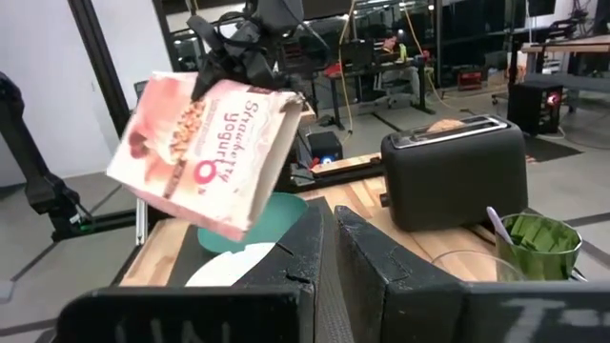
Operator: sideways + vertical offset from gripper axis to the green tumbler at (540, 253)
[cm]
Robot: 26.7cm to the right, 16.5cm down
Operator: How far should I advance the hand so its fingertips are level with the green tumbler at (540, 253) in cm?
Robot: ~20.7cm
